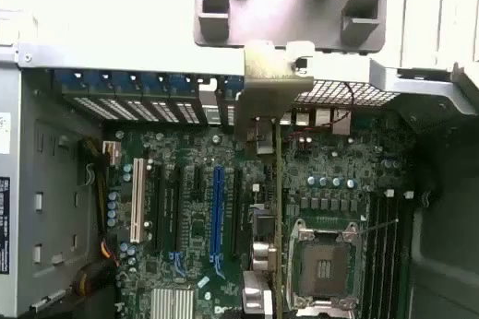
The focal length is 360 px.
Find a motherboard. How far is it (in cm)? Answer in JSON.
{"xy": [193, 197], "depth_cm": 38.1}
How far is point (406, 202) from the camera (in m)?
0.378
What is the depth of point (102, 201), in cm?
37.1
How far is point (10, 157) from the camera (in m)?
0.235
